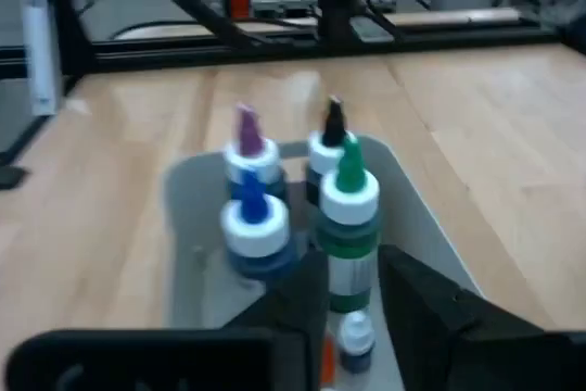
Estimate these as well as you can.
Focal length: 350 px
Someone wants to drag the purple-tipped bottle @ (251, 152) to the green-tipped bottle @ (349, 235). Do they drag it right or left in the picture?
right
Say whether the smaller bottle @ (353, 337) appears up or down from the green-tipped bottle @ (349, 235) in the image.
down
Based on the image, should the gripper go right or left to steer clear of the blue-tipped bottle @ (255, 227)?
right
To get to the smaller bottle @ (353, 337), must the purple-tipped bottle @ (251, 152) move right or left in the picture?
right
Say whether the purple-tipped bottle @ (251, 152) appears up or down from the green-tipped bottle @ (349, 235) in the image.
up
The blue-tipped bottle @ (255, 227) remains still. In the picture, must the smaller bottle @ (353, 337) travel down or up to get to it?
up
